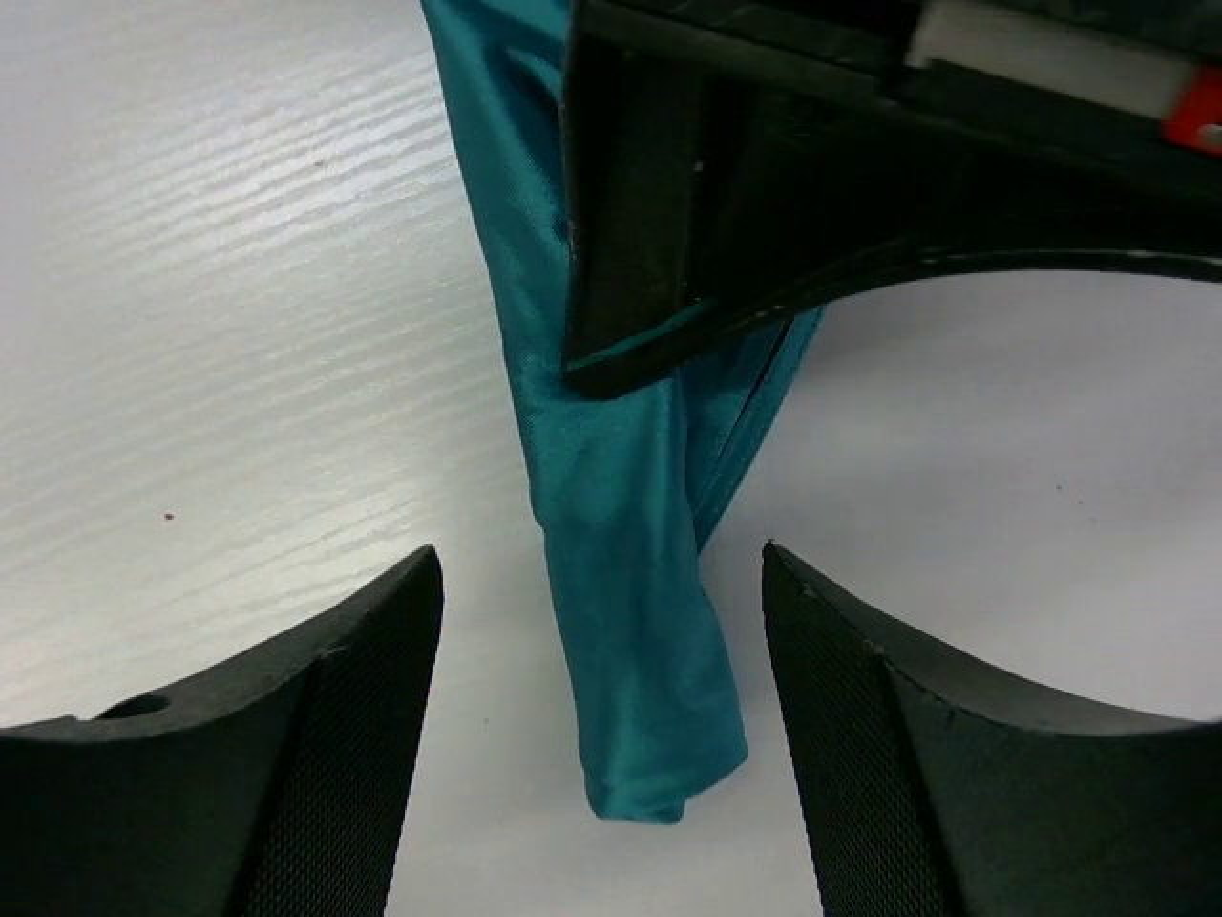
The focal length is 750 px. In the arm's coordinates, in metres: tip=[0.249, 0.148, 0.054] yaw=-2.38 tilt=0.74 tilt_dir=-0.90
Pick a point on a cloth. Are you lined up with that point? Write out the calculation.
Cloth: pixel (638, 472)
Going straight down, the gripper lands at: (589, 534)
Offset right in the image ≈ 0.011 m
Offset up in the image ≈ 0.014 m
Image right, in the arm's axes = (cos(yaw), sin(yaw)) = (cos(-2.38), sin(-2.38)) = (-0.724, -0.690)
Image up, in the arm's axes = (-sin(yaw), cos(yaw)) = (0.690, -0.724)
Move = offset right * image right + offset up * image up = 0.011 * (-0.724, -0.690) + 0.014 * (0.690, -0.724) = (0.002, -0.018) m
New position = tip + move = (0.249, 0.148) + (0.002, -0.018) = (0.251, 0.130) m
Distance to move = sqrt(0.002^2 + (-0.018)^2) = 0.018 m
Lined up (within 0.02 m)? 0.018 < 0.02, so yes
